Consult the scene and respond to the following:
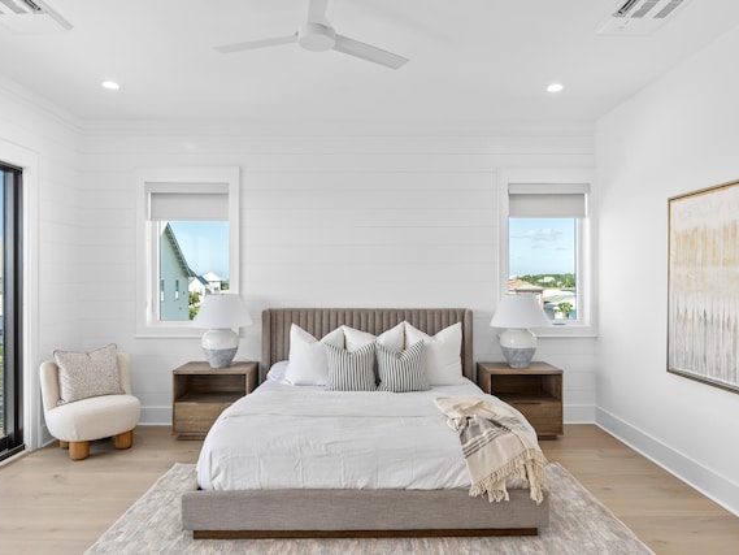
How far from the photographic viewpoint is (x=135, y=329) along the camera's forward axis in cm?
497

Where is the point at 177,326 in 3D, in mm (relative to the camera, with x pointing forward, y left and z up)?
(5001, 1812, -466)

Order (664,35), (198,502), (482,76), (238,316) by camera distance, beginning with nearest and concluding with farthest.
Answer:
1. (198,502)
2. (664,35)
3. (482,76)
4. (238,316)

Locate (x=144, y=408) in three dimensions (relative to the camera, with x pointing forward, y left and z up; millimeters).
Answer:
(4957, 2098, -1225)

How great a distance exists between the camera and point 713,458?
3312 millimetres

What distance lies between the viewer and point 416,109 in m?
4.60

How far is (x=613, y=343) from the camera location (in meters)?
4.68

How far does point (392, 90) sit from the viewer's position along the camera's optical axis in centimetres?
416

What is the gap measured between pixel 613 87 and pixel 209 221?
369 centimetres

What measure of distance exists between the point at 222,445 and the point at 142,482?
3.76ft

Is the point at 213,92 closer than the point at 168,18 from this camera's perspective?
No

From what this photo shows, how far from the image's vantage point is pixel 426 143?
501cm

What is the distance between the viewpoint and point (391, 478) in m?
2.75

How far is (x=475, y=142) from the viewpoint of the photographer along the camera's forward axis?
5.01 meters

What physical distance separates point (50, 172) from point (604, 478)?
4942mm

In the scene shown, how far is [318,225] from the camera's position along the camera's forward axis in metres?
5.00

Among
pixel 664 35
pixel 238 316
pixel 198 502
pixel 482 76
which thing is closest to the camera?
pixel 198 502

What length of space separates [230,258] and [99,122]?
68.9 inches

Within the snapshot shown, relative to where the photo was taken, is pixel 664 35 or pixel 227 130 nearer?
pixel 664 35

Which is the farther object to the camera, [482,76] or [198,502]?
[482,76]

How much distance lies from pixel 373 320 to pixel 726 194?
2869 mm

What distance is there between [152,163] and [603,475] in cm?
460

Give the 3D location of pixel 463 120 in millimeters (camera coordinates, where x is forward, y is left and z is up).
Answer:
(4877, -866, 1454)
